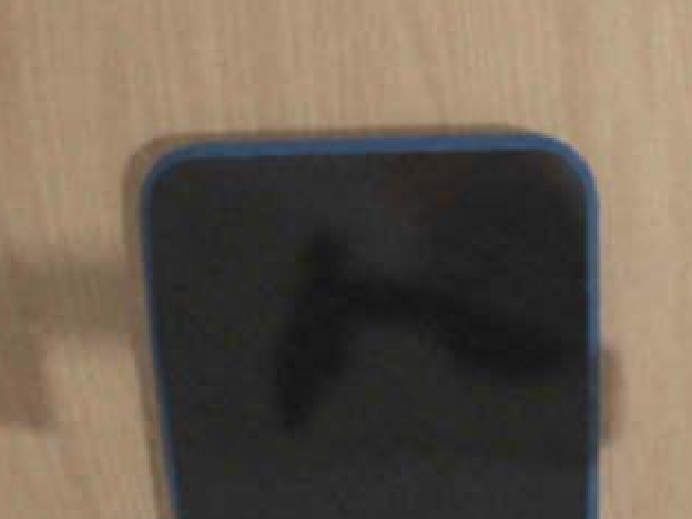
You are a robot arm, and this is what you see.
Report the depth value at the spot at (x=43, y=389).
Answer: 6.6 inches
How far away from the viewer does the phone @ (x=382, y=406) sit?
Answer: 5.9 inches
Where along the depth axis is the spot at (x=120, y=473), counting from the camera?
Answer: 6.7 inches
How far off is the spot at (x=675, y=504) from whoever took this picture?
Answer: 6.1 inches
Please report the distance between the lens and the spot at (x=446, y=324).
Answer: 5.8 inches
